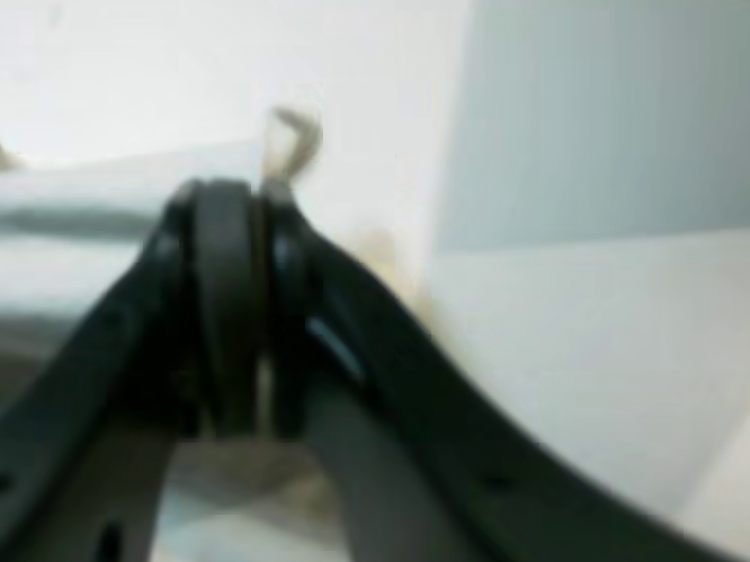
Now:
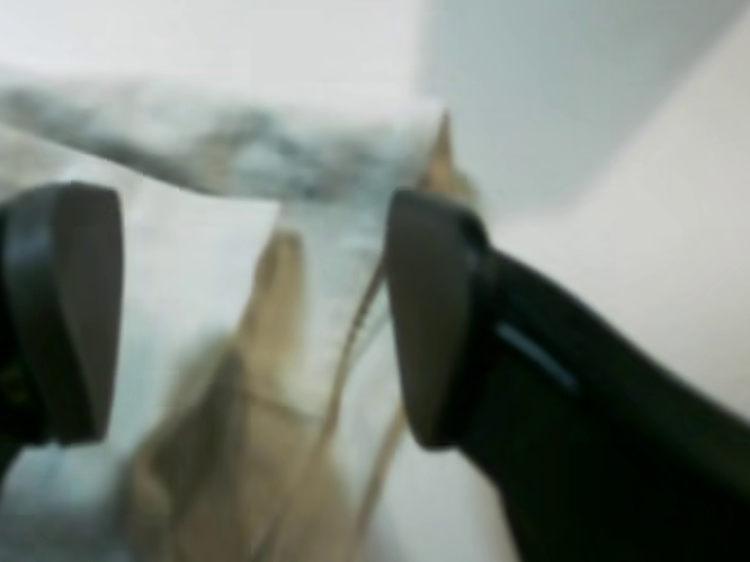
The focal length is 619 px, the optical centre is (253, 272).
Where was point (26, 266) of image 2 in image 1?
moved
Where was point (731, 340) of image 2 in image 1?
out of view
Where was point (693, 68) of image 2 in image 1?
hidden
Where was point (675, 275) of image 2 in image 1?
out of view
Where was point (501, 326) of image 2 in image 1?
on the gripper
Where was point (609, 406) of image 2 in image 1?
on the gripper
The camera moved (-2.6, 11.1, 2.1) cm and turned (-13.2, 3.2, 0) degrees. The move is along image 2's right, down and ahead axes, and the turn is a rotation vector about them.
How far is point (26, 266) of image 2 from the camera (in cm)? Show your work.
In image 1: it moved, so can't triangulate
Depth ≈ 8.1 cm
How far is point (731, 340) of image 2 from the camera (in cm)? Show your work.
In image 1: out of view, so can't triangulate
Depth ≈ 19.8 cm
